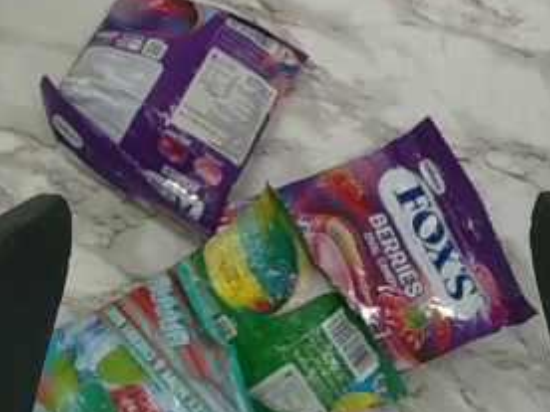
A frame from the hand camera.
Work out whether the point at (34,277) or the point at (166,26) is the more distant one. The point at (166,26), I'd say.
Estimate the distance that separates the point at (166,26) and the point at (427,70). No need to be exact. Around 18 centimeters, point to point.
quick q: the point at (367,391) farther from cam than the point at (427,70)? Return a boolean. False
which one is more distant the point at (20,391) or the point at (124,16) The farther one is the point at (124,16).
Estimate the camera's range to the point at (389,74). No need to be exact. About 52 centimeters from the camera.
